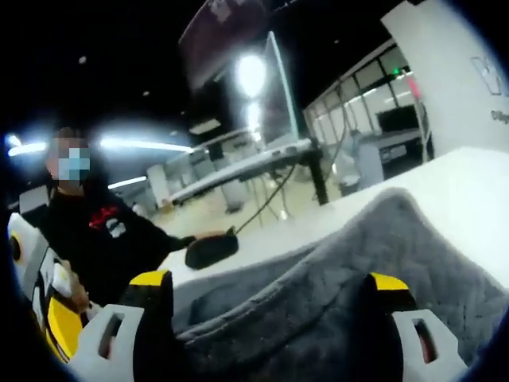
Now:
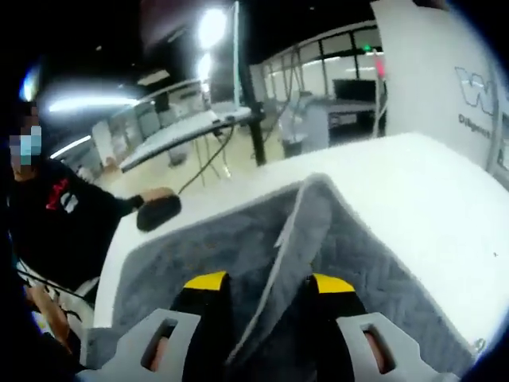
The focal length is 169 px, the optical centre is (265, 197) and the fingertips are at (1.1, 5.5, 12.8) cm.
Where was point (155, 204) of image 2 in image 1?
[208, 241]
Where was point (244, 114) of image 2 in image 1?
[304, 145]
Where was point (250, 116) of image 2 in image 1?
[309, 149]
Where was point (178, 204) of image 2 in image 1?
[235, 244]
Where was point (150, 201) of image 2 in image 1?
[203, 239]
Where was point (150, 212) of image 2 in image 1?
[202, 249]
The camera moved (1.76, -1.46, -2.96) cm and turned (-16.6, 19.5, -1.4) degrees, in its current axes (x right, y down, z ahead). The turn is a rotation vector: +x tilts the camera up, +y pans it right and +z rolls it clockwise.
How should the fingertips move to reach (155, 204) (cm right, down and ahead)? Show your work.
Match in image 1: (208, 241)
Lens distortion: too large to triangulate
Depth by eye ≈ 24.9 cm
Right of the camera ≈ -19.2 cm
Down from the camera ≈ 1.1 cm
From the fingertips = (right, down, depth) - fingertips = (-19.2, 1.1, 24.9) - (1.1, 5.5, 12.8) = (-20.3, -4.4, 12.1) cm
Between the fingers? no
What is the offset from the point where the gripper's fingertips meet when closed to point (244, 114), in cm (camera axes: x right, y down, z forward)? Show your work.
Match in image 1: (304, 145)
Lens distortion: too large to triangulate
Depth by eye ≈ 27.4 cm
Right of the camera ≈ -3.8 cm
Down from the camera ≈ -15.0 cm
From the fingertips = (right, down, depth) - fingertips = (-3.8, -15.0, 27.4) - (1.1, 5.5, 12.8) = (-4.9, -20.5, 14.6) cm
Between the fingers? no
